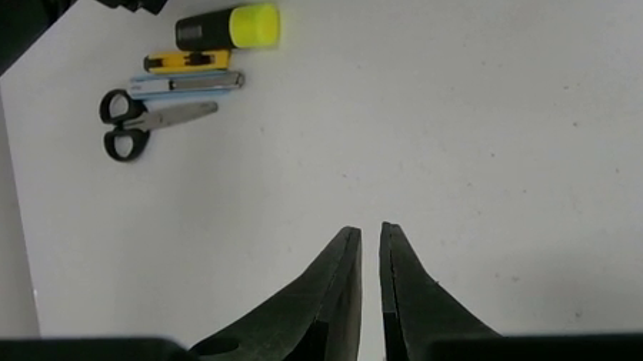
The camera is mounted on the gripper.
> Would a gripper entering from the right border of the photo reach the scissors sooner than one entering from the left border?
No
> Which side of the scissors do I nudge, left or right, so it ends up farther from the middle of the image?
Right
